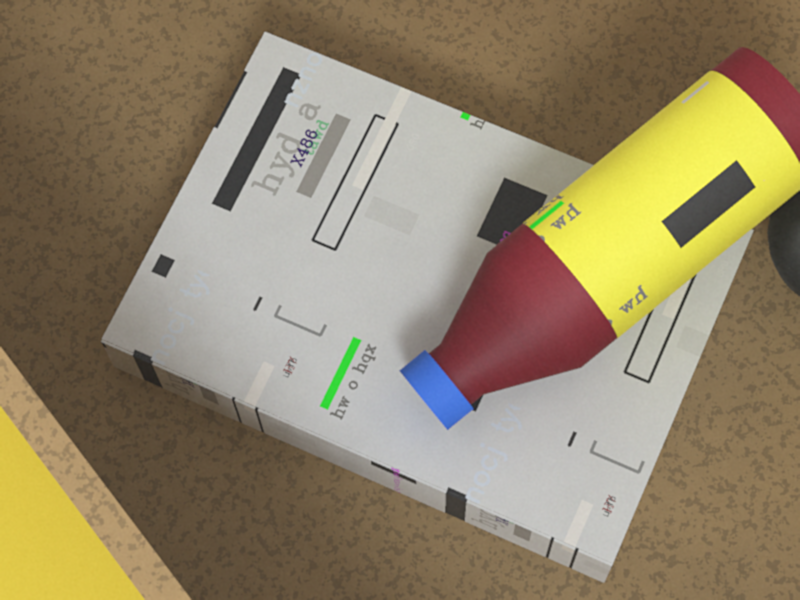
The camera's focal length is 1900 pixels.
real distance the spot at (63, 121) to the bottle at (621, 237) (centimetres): 27
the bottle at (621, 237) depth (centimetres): 71
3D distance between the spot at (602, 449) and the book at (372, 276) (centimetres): 12
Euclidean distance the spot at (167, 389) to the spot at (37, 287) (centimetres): 7
